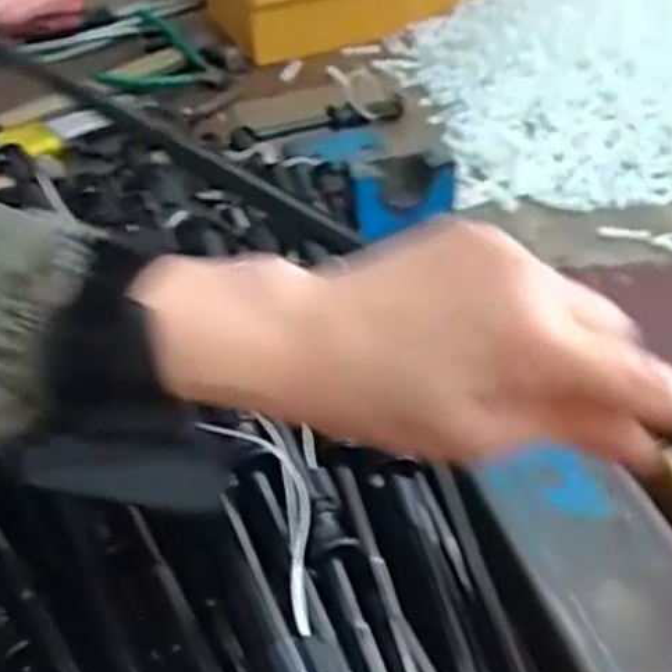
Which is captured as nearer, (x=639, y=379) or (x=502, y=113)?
(x=639, y=379)

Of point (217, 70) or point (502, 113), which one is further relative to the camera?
point (217, 70)

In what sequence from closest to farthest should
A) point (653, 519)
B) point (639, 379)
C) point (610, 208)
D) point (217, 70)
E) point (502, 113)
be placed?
point (639, 379), point (653, 519), point (610, 208), point (502, 113), point (217, 70)

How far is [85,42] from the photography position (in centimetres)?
110.7

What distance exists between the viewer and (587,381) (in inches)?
10.46

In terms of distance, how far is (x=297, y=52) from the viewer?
1050mm

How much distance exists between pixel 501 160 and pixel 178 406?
0.583 meters

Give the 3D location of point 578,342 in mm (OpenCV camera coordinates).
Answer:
(73, 2, 262)

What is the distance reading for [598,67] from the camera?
879mm

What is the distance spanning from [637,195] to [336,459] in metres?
0.486

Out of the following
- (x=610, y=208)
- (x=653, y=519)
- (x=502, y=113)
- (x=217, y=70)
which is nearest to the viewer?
(x=653, y=519)

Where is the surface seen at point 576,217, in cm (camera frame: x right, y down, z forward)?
(20.7, -10.0, 75.5)

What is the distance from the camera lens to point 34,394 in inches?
10.98

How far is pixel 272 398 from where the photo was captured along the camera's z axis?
0.275 m

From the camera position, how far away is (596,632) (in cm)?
36.6

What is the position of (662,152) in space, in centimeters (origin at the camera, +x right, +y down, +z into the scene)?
(30.4, -16.9, 81.5)

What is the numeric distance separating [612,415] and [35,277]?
182mm

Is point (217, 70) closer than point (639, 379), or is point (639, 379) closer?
point (639, 379)

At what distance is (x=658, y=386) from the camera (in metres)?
0.270

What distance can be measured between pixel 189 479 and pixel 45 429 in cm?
5.0

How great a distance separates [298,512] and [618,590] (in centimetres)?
15.2

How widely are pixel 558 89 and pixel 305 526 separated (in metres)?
0.652

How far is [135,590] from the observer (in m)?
0.373
